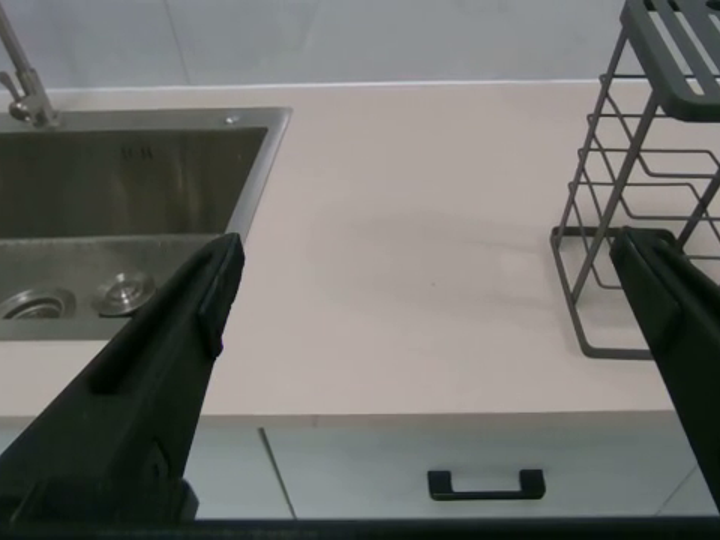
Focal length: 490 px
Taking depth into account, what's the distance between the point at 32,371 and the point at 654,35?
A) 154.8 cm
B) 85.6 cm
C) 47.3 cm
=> C) 47.3 cm
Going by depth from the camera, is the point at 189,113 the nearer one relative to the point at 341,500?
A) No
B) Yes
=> A) No
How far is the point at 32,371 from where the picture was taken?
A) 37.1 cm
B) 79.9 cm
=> A) 37.1 cm
